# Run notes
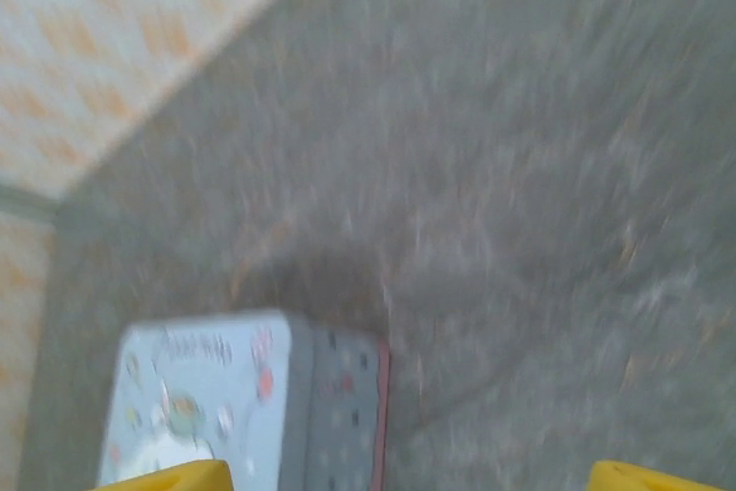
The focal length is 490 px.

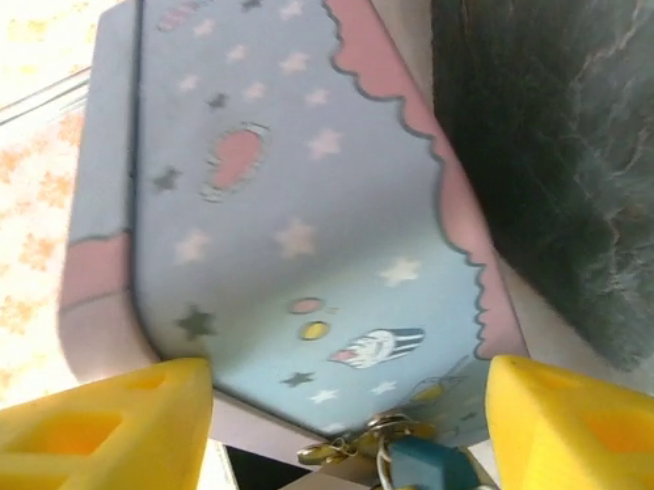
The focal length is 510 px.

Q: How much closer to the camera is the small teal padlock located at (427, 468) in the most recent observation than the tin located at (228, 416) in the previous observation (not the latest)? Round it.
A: 12 centimetres
